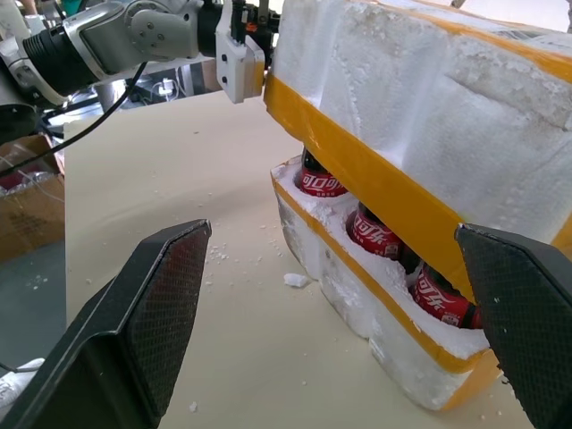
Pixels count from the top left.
From where this photo was taken, how far away is the surface at (331, 226) (cm)? A rough figure will do. Answer: About 29 centimeters
depth check: the surface at (334, 81) vs the surface at (103, 78), which is farther Answer: The surface at (103, 78)
Check whether the distance from the camera to the surface at (163, 316) exceeds 10 centimeters. Answer: No
Say how far the surface at (35, 43) is from the surface at (551, 63). Measure in cm. A rough figure will do. Answer: About 36 centimeters
What's the camera's distance to the surface at (24, 58) (cm)? A rough figure will do. Answer: About 29 centimeters
I'd like the distance from the camera to the surface at (35, 43). Measure in cm. A rough figure will do. Answer: About 29 centimeters
Measure the surface at (24, 58) to the surface at (103, 78), straight line. Measure in cm. A rough figure will do. Answer: About 6 centimeters
Where along the depth axis is the surface at (551, 63), counting from the camera (cm)? A rough figure will do. Answer: About 12 centimeters
